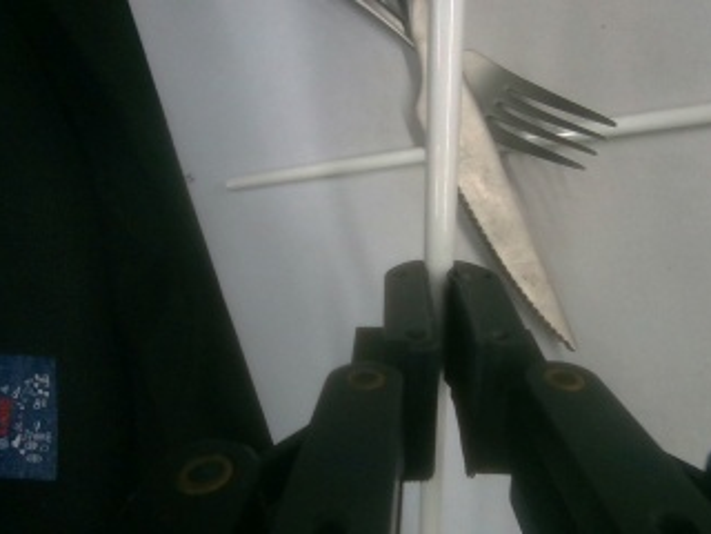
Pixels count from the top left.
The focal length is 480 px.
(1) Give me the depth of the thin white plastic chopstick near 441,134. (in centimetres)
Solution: About 8.3 centimetres.
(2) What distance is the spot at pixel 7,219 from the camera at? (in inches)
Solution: Roughly 7.9 inches.
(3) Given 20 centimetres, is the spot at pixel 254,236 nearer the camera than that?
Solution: yes
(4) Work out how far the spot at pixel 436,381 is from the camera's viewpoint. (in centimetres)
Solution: I'd estimate 7.4 centimetres.
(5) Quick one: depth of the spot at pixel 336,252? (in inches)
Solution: Close to 6.7 inches.
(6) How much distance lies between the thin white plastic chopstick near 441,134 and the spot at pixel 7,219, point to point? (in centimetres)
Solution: approx 19.2 centimetres
